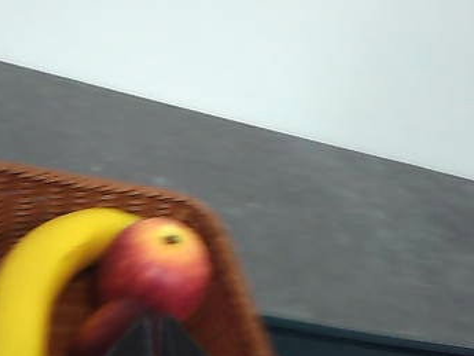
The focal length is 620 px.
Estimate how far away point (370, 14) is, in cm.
73.1
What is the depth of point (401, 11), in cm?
73.3
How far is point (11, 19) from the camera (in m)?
0.698
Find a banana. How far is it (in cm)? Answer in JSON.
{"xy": [70, 241], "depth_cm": 39.7}
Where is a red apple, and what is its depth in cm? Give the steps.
Location: (155, 267)
Endpoints: (107, 253), (209, 277)
Size in pixels = √((209 - 107)² + (277 - 253)²) = 105 px
True size ≈ 6.6 cm
Distance = focal length · true size / size in pixels = 620 · 6.6 / 105 = 39.0 cm
